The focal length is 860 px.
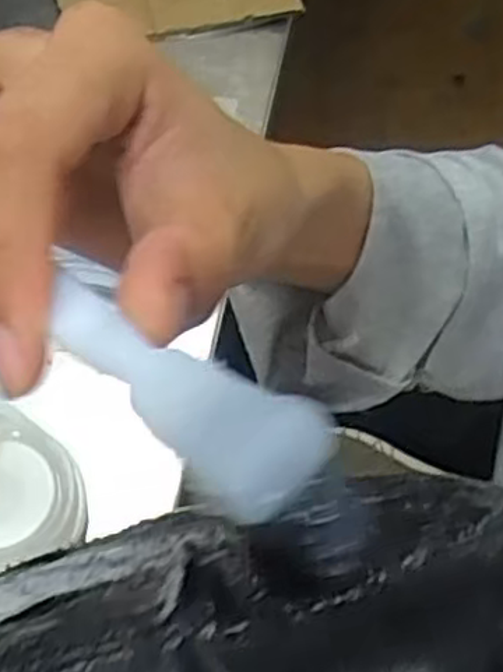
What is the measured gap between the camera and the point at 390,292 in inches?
12.44

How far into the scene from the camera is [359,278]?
0.998ft

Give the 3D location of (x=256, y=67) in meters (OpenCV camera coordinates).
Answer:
(0.004, -0.206, 0.642)

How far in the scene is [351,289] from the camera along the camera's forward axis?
0.307 meters

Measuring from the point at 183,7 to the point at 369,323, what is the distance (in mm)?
425

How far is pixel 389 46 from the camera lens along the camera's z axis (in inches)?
71.74

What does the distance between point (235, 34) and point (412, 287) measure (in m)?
0.397

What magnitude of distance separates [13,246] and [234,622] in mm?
82

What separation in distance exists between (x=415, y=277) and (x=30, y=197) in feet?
0.631

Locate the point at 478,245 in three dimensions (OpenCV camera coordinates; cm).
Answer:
(8.6, -3.6, 33.3)

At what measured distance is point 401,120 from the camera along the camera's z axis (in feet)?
6.009

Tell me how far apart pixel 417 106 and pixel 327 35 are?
0.272 metres

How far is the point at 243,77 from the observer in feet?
2.071

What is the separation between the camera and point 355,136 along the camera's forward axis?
5.807 feet

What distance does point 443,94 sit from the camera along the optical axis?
189.7 cm

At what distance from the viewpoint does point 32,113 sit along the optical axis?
158 millimetres

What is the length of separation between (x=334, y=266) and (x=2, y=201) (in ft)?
0.521

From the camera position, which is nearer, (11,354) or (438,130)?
(11,354)

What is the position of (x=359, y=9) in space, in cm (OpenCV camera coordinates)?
(22.8, -68.9, 176.8)
